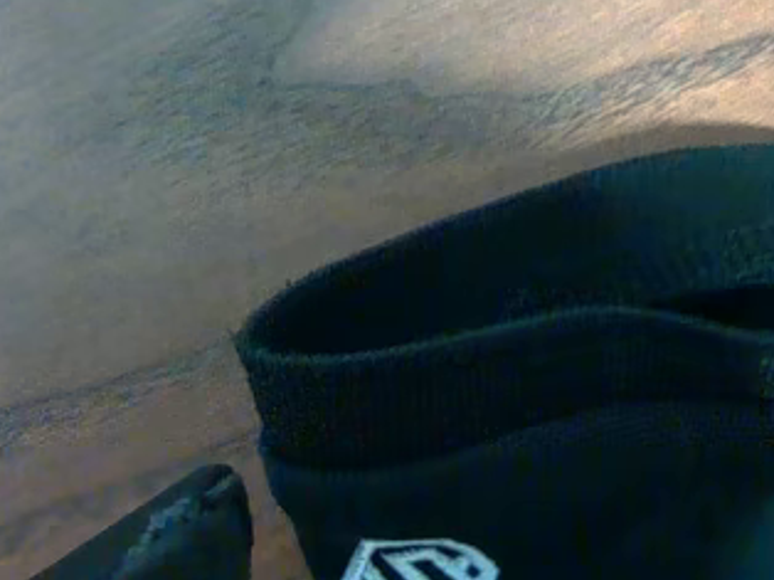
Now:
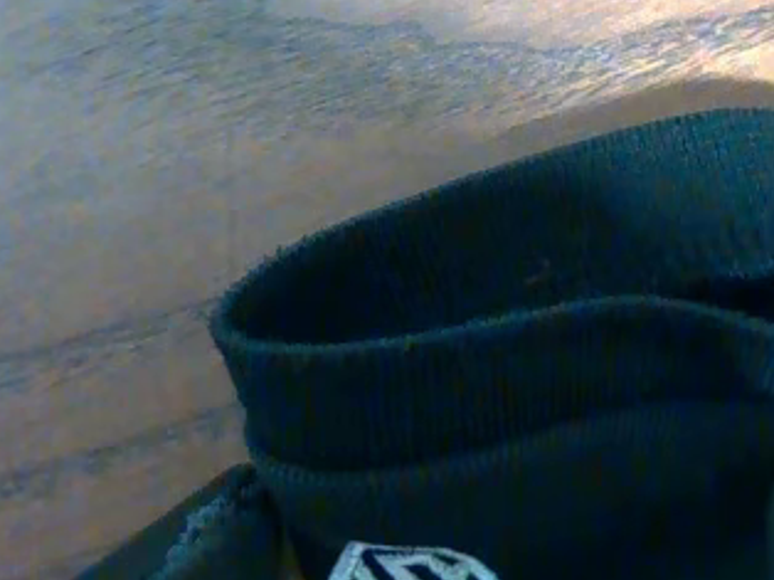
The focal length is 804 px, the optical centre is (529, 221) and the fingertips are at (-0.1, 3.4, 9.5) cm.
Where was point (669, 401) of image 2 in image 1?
[645, 404]
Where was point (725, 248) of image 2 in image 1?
[682, 267]
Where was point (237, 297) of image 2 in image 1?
[261, 319]
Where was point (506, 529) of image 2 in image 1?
[503, 518]
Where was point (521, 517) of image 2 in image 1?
[516, 507]
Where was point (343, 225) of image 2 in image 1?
[354, 257]
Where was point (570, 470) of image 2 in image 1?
[558, 469]
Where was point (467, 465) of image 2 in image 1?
[466, 469]
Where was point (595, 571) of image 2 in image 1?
[586, 558]
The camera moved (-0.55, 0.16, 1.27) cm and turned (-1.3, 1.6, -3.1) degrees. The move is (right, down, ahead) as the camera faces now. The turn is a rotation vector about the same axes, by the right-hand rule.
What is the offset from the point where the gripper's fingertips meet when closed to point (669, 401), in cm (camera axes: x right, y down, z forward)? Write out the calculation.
Same point in image 1: (645, 404)
Lens distortion: small
Without the rotation = (645, 404) rotated by (1.3, -1.6, 3.1) degrees = (612, 390)
Disparity in x = 612 - 669 = -57 px
Pixels from centre = 612 - 529 = 83 px
Depth = (focal length * move right - pixels from centre * move ahead) / disparity = (804 * (-0.55) - 83 * 1.27) / (-57) = (-442.2 - 105.41) / (-57) = -547.61 / (-57) = 9.6 cm
Right of the camera = (x - centre x) * depth / focal length = (669 - 529) * 9.6 / 804 = 1.7 cm
Down from the camera = (y - centre y) * depth / focal length = (401 - 221) * 9.6 / 804 = 2.1 cm
Offset = (right, down, depth) - fingertips = (1.7, 2.1, 9.6) - (-0.1, 3.4, 9.5) = (1.8, -1.3, 0.1) cm
If I closed now, would that point be between the fingertips? maybe
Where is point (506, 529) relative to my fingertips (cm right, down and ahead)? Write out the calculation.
Same point in image 1: (503, 518)
Lens distortion: small
Without the rotation = (503, 518) rotated by (1.3, -1.6, 3.1) degrees = (465, 495)
Disparity in x = 465 - 506 = -41 px
Pixels from centre = 465 - 529 = -64 px
Depth = (focal length * move right - pixels from centre * move ahead) / disparity = (804 * (-0.55) - (-64) * 1.27) / (-41) = (-442.2 - (-81.28)) / (-41) = -360.92 / (-41) = 8.8 cm
Right of the camera = (x - centre x) * depth / focal length = (506 - 529) * 8.8 / 804 = -0.3 cm
Down from the camera = (y - centre y) * depth / focal length = (529 - 221) * 8.8 / 804 = 3.4 cm
Offset = (right, down, depth) - fingertips = (-0.3, 3.4, 8.8) - (-0.1, 3.4, 9.5) = (-0.2, 0.0, -0.7) cm
If I closed now, would that point be between the fingertips? yes
